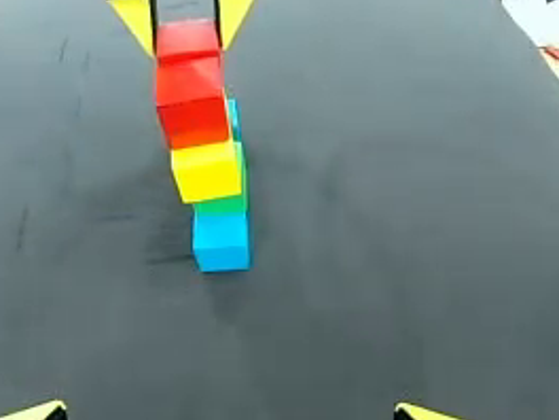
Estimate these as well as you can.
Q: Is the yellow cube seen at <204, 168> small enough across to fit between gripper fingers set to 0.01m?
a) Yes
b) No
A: b) No
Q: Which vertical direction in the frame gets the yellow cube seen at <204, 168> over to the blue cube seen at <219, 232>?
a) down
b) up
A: a) down
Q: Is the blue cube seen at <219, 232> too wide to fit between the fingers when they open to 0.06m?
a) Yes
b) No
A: b) No
